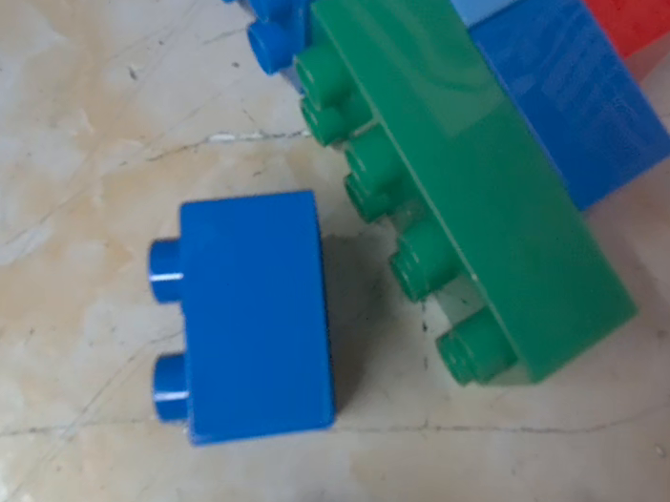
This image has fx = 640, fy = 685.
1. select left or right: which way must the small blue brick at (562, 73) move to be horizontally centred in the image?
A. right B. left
B
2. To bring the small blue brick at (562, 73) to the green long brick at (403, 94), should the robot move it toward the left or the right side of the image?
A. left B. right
A
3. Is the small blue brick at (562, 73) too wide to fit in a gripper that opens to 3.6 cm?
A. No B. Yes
A
